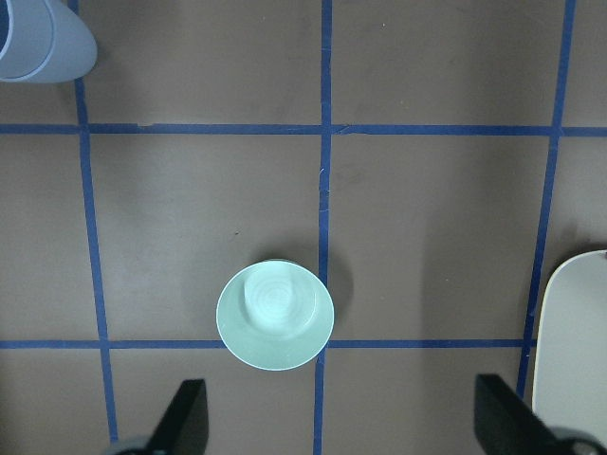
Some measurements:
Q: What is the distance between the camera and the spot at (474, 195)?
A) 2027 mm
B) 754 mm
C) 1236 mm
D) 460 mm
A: D) 460 mm
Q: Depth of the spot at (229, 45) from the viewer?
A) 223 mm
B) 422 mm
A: B) 422 mm
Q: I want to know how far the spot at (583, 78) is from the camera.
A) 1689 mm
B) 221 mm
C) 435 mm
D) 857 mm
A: C) 435 mm
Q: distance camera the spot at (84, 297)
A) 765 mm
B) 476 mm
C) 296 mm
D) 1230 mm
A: B) 476 mm
